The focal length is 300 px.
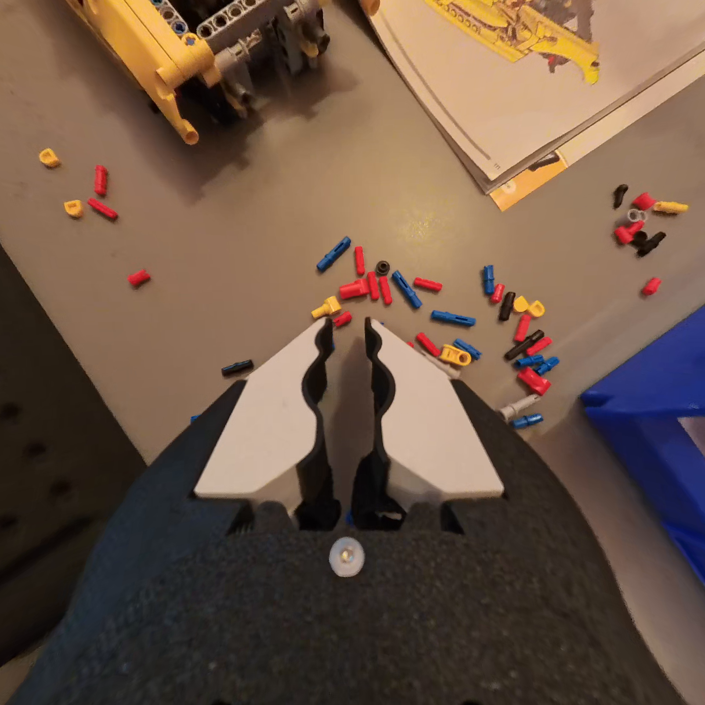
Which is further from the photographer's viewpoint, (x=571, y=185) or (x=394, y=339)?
(x=571, y=185)

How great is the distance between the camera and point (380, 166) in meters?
0.172

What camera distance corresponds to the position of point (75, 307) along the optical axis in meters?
0.161

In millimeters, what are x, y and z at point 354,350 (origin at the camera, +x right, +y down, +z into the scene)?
(1, -1, 165)

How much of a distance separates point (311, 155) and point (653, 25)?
0.225 meters

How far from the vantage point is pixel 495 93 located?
17.5 cm

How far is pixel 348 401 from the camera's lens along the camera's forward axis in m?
0.163

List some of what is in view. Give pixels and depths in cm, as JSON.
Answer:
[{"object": "model", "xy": [183, 49], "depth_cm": 12.3}, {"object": "grey table", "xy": [236, 228], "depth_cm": 16.7}, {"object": "booklet", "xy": [514, 95], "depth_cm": 17.6}]

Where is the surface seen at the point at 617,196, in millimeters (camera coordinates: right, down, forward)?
(155, -91, 172)

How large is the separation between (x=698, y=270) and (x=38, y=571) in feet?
1.231

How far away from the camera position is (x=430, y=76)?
17.5 cm

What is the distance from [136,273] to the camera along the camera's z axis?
0.159 meters

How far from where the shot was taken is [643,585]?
162mm

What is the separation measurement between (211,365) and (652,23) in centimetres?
33.5

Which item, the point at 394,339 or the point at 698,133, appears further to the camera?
the point at 698,133

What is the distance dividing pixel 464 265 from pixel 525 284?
0.121 feet

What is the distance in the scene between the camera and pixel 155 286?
164mm
